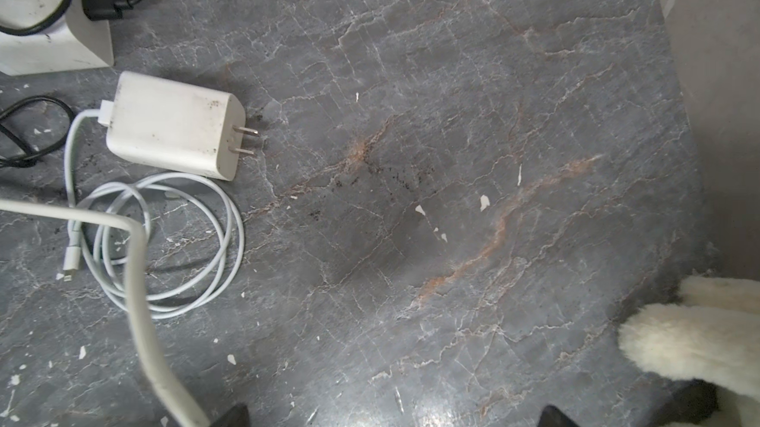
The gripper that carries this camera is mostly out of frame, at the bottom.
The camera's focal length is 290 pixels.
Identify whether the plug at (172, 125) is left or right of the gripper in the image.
Left
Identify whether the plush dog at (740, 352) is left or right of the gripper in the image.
Right
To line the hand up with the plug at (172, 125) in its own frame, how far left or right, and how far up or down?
12.3 centimetres to the left; 7.3 centimetres up
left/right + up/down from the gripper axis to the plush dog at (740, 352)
19.7 centimetres to the right; 3.4 centimetres down
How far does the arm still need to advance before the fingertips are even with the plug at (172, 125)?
11.5 centimetres
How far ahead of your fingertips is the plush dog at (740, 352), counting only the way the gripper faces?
5.9 centimetres
